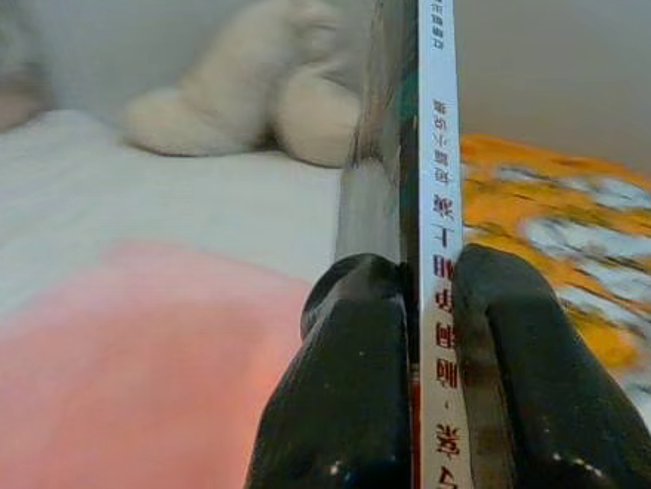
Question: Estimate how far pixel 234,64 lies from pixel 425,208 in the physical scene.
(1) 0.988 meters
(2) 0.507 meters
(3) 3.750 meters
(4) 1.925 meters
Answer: 1

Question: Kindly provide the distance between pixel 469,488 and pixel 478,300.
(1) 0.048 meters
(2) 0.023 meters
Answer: 2

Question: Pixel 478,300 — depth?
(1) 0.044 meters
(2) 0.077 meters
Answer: 2

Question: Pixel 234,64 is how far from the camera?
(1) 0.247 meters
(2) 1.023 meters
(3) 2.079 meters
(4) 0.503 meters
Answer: 2

